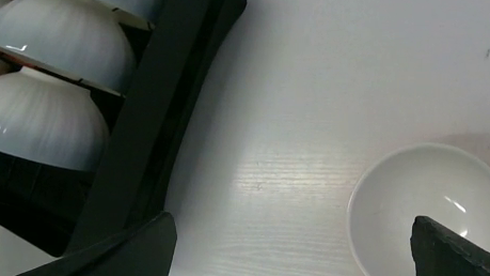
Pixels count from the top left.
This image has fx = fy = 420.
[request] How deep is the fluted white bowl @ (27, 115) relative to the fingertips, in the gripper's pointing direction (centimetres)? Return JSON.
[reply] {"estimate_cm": 15.1}
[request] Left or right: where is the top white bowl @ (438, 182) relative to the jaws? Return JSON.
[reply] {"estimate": "right"}
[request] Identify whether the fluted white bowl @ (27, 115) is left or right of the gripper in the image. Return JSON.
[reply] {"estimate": "left"}
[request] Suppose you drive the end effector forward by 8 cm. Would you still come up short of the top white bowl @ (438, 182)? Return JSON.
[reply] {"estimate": true}
